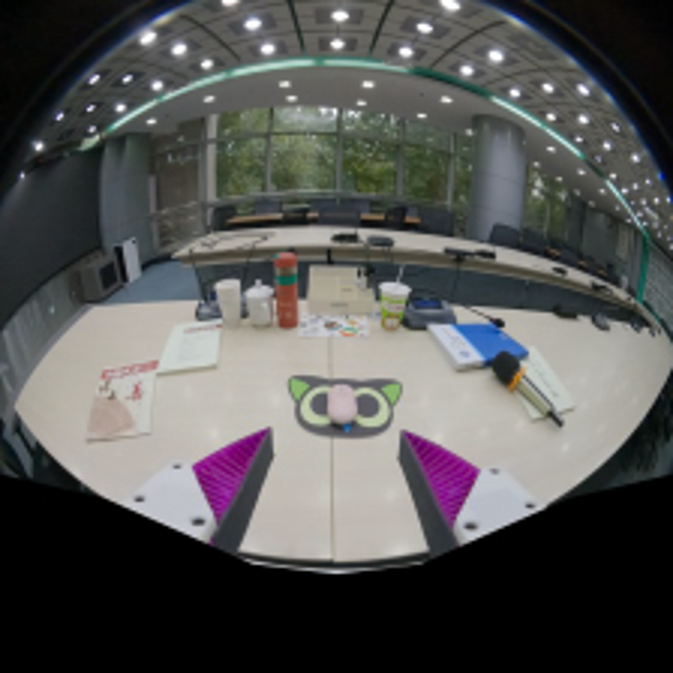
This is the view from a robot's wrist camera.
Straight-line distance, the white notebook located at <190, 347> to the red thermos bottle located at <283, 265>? approx. 35.3 cm
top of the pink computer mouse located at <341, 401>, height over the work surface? approx. 3.5 cm
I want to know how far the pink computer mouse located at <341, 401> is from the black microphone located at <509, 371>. approx. 42.6 cm
